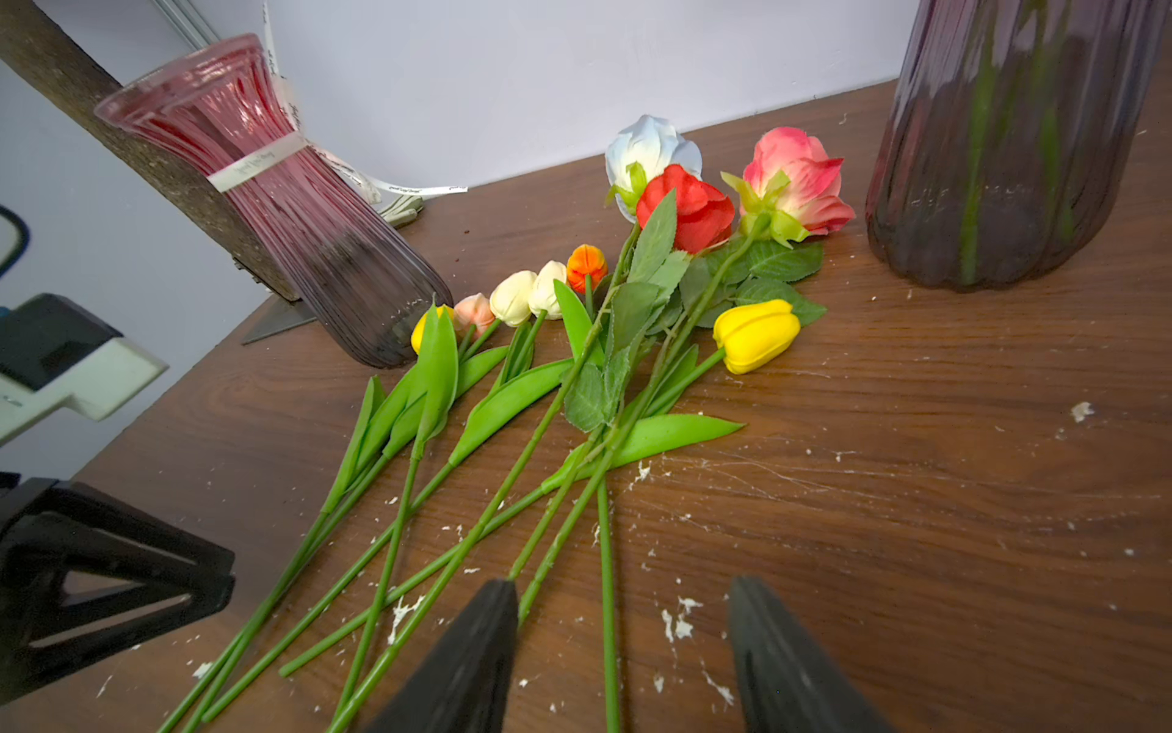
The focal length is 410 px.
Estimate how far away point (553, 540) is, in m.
0.22
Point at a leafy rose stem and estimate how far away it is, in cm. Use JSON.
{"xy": [466, 545], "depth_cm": 22.0}
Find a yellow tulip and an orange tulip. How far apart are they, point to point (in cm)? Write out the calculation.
Yellow tulip: at (754, 331), depth ≈ 22.0 cm
Orange tulip: at (588, 261), depth ≈ 32.5 cm
Difference in the image plane ≈ 11.1 cm
Depth difference = 32.5 - 22.0 = 10.5 cm
Straight-line distance = √(difference in the image plane² + depth difference²) = √(11.1² + 10.5²) = 15.3 cm
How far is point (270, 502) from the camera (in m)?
0.33
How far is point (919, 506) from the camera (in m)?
0.17
